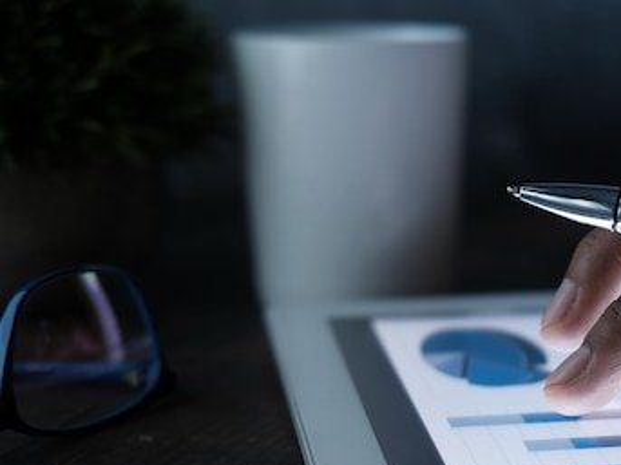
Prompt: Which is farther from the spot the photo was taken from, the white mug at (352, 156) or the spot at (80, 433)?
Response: white mug at (352, 156)

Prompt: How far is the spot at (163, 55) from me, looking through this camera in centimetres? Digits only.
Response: 61.1

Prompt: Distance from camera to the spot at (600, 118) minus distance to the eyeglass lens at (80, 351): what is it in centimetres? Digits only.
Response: 22.1

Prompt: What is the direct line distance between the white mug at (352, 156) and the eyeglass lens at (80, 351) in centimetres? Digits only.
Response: 11.2

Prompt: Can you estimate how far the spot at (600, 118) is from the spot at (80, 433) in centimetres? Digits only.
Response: 33.2

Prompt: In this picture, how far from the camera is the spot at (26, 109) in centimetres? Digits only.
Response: 56.9

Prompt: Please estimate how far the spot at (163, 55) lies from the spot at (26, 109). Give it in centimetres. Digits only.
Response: 5.6

